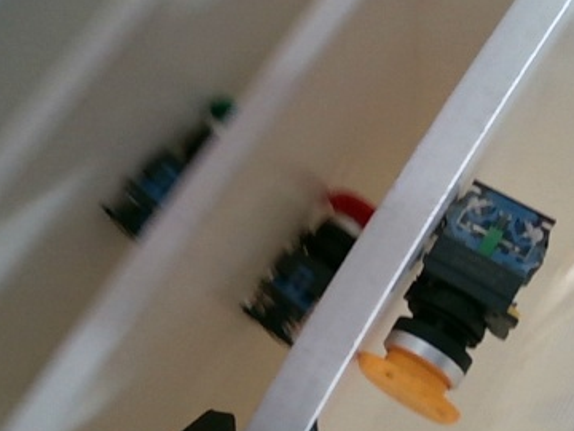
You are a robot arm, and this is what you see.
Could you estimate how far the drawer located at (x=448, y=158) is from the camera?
6.0 inches

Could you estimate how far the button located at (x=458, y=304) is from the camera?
8.1 inches

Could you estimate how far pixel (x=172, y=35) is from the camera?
9.4 inches

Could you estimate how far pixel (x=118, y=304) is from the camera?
6.7 inches

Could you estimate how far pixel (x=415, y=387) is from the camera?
7.8 inches

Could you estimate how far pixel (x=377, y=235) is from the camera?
5.8 inches

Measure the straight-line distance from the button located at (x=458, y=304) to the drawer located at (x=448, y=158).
2.7 inches

